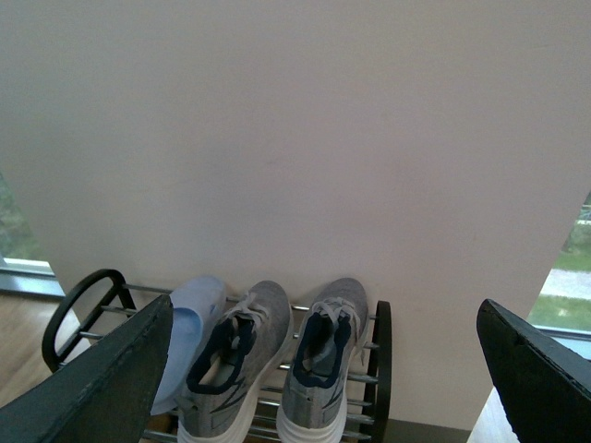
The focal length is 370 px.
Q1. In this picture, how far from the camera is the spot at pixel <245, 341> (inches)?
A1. 17.9 in.

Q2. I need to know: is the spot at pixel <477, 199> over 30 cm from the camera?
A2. Yes.

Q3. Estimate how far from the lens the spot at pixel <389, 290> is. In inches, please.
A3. 23.5 in.

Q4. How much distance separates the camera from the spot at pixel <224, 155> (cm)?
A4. 53.8 cm.

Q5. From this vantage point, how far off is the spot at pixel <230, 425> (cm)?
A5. 42.9 cm.

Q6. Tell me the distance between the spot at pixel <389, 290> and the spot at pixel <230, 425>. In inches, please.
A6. 12.3 in.

